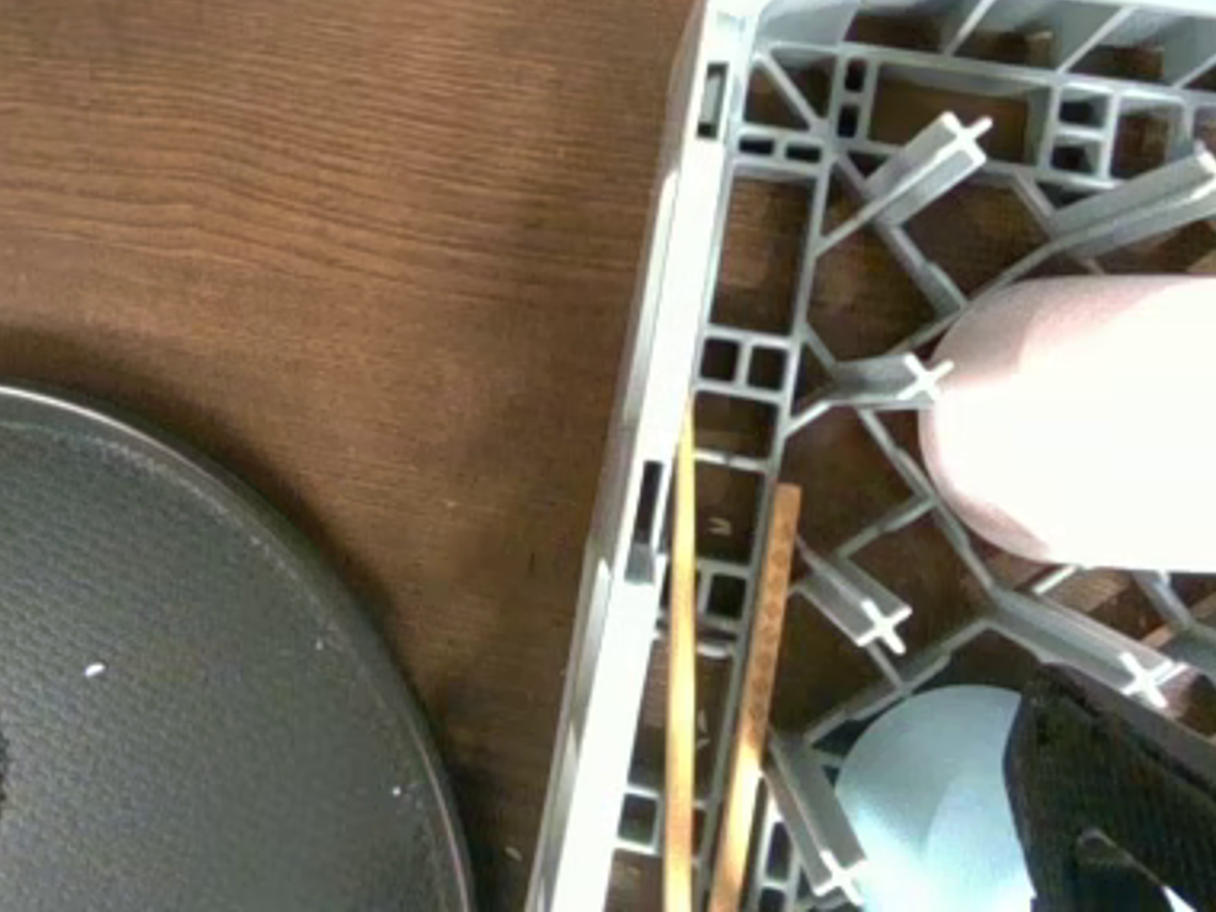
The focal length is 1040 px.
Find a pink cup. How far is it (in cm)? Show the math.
Position in the image: (1156, 427)
Edge pixels: (1145, 276), (1145, 571)
Span in pixels = 571 − 276 = 295 px
Physical span ≈ 6.3 cm
Distance from the camera = focal length × physical span / span in pixels = 1040 × 6.3 / 295 = 22.2 cm
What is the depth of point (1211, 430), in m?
0.20
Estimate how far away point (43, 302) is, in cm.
35.2
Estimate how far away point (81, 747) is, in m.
0.33
